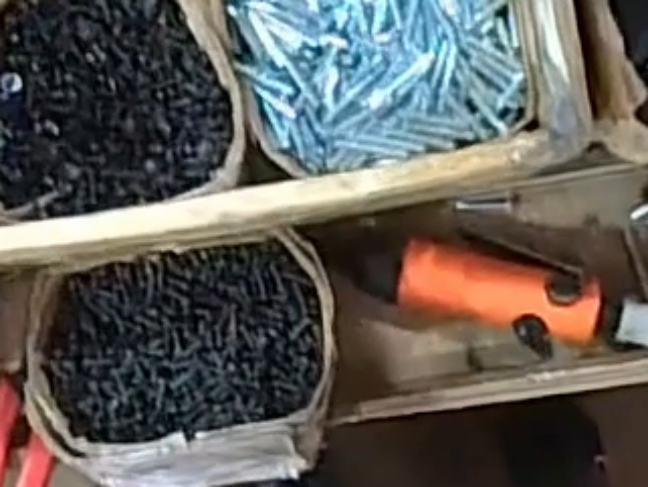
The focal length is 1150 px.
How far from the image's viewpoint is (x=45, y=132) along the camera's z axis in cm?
63.7

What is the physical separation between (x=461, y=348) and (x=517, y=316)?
0.056 m

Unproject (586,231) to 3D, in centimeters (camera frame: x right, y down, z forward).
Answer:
(15.9, -0.8, 72.2)

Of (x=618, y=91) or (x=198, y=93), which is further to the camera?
(x=198, y=93)

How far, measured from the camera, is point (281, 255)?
67.1 cm

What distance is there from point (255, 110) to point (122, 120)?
7.9 centimetres

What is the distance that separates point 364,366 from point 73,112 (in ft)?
0.788

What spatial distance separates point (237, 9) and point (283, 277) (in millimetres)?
157

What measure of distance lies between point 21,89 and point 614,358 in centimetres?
38.5

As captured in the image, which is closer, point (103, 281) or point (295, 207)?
point (295, 207)

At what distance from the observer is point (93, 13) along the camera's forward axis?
0.624 m

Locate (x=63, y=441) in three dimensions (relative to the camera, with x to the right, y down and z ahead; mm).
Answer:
(-147, 112, 643)

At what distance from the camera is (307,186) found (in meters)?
0.526

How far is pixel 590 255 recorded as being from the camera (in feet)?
2.365

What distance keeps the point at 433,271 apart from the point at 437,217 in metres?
0.052

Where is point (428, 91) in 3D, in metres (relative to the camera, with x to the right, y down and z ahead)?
(0.054, -0.079, 0.604)

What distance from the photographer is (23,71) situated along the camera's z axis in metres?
0.632

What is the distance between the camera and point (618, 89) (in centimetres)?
55.0

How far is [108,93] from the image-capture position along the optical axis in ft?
2.078

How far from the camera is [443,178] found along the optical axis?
51.8 cm
